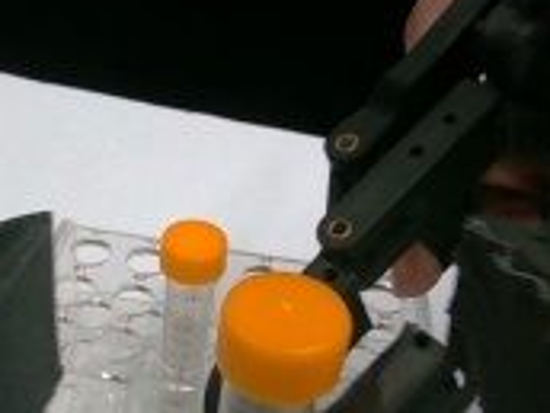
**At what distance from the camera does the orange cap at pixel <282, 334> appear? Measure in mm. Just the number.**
109

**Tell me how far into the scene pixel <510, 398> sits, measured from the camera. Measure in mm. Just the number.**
89

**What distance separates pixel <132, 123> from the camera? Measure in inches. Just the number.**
20.3

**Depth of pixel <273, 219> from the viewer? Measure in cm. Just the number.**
43.6

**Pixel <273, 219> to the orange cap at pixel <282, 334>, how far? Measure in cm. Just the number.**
32.7

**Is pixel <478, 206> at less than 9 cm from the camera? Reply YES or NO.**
NO.

